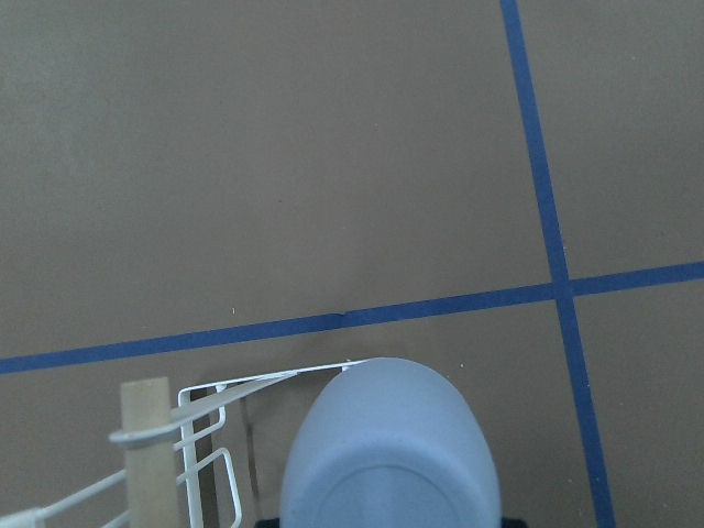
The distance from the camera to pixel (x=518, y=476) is 12 inches.
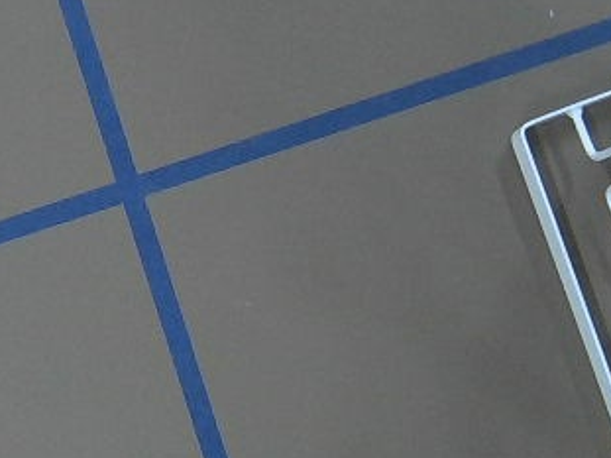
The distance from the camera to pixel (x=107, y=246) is 16 inches.
